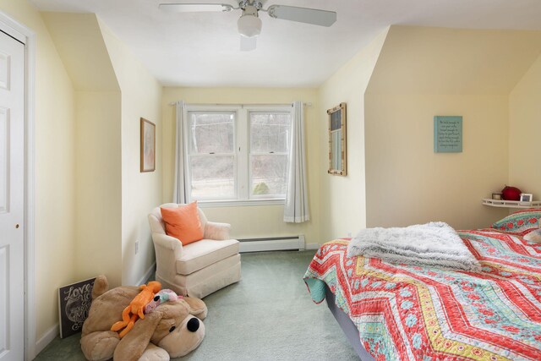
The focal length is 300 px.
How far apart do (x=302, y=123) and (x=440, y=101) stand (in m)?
1.72

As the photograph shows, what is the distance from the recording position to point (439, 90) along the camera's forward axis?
9.75ft

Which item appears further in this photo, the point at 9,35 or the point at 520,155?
the point at 520,155

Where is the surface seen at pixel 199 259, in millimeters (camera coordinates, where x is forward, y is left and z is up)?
(2762, 652, -735)

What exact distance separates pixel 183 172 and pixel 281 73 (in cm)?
179

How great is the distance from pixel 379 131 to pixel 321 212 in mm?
1700

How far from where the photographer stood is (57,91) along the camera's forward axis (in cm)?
225

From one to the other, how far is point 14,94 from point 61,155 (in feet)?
1.95

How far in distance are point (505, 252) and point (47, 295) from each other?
10.3 feet

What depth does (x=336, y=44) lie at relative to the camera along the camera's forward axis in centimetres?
271

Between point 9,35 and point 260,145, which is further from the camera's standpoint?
point 260,145

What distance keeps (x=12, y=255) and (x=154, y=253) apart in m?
1.87

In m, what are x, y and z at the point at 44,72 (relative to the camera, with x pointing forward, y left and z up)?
(2.09, 1.58, 0.76)

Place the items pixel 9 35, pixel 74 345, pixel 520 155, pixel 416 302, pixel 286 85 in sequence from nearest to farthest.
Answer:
1. pixel 416 302
2. pixel 9 35
3. pixel 74 345
4. pixel 520 155
5. pixel 286 85

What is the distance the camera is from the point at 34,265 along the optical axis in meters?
1.96

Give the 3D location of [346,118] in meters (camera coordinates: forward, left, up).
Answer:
(3.33, -0.84, 0.69)

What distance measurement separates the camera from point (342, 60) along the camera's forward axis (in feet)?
10.3

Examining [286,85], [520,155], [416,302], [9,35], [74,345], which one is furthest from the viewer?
[286,85]

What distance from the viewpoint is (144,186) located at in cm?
326

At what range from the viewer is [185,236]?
3055mm

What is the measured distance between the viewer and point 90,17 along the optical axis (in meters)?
2.11

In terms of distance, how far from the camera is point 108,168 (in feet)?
8.37
